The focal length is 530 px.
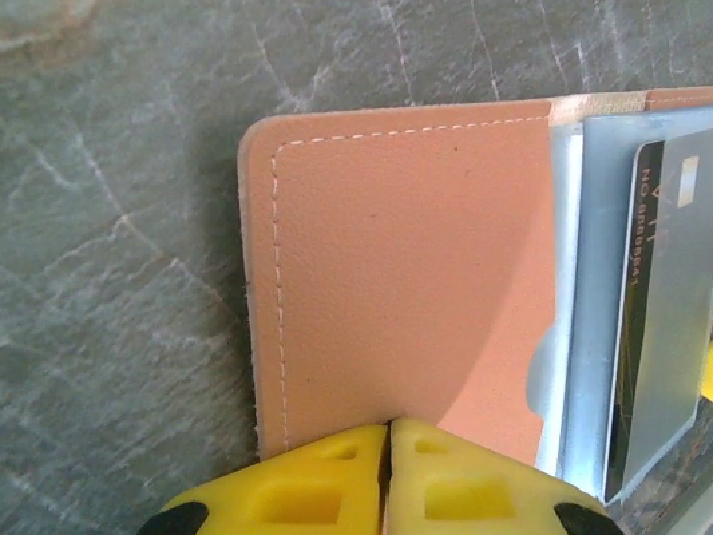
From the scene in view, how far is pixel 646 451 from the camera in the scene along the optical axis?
13.1 cm

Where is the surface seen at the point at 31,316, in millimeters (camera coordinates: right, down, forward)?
(-37, 6, 62)

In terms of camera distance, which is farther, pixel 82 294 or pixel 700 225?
pixel 700 225

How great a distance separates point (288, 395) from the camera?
0.08 m

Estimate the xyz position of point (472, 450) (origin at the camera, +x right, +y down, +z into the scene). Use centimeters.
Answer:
(1.7, 2.7, 7.8)

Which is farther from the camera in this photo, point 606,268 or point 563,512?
point 606,268

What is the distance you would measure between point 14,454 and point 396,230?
0.06 metres

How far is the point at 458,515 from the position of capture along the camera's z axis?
72mm

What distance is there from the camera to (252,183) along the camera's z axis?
0.07 m

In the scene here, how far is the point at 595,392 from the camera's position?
0.12 metres

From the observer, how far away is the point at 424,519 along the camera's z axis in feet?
0.20

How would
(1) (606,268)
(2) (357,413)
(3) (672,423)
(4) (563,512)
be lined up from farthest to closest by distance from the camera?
(3) (672,423), (1) (606,268), (2) (357,413), (4) (563,512)

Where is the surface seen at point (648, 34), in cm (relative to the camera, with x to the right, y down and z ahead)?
(6.9, -5.5, 12.0)

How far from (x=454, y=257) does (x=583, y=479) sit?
7.3 centimetres

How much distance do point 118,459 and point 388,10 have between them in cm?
7.5

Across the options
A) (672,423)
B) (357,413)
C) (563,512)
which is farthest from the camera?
(672,423)

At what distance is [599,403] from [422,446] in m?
0.06

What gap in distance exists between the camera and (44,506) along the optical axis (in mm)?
67

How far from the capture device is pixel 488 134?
0.08 metres

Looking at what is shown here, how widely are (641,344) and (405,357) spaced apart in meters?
0.06

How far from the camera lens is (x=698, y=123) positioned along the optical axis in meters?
0.11

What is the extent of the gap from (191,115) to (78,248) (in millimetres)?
21

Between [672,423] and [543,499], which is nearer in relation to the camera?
[543,499]
